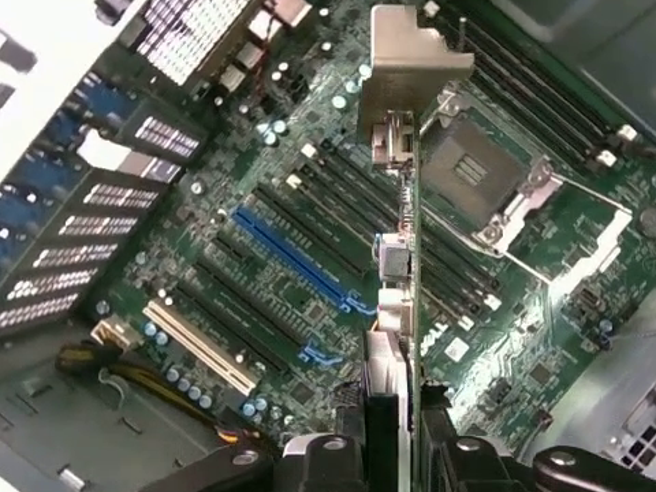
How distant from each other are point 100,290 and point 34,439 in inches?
5.03

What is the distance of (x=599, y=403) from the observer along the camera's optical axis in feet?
1.173

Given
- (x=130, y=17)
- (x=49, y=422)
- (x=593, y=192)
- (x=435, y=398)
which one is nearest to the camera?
(x=435, y=398)

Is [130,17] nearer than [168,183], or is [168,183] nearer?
[130,17]

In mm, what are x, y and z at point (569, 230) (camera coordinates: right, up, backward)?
(157, 10, -341)

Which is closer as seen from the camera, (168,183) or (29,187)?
(29,187)

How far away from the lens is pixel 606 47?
0.294 m

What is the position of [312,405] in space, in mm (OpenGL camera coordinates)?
(-10, -104, -354)

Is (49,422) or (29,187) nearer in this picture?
(29,187)

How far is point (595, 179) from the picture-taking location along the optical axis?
338mm

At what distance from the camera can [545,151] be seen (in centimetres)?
34.0

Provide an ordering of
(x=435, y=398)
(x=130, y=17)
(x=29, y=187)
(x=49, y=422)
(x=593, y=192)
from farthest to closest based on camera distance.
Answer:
(x=593, y=192)
(x=49, y=422)
(x=29, y=187)
(x=130, y=17)
(x=435, y=398)

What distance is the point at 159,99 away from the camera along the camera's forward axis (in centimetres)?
26.9

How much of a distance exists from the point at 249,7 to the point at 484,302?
0.229 m

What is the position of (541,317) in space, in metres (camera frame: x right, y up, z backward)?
(0.140, -0.047, -0.344)

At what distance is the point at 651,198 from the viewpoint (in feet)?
1.107

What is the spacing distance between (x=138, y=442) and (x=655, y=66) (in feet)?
1.133

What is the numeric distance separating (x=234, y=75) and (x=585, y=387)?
1.016 feet

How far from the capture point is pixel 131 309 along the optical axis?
0.359 metres

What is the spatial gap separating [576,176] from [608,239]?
0.205ft

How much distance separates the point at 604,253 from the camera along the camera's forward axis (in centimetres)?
29.1

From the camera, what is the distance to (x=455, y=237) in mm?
345

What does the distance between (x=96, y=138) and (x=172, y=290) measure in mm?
132
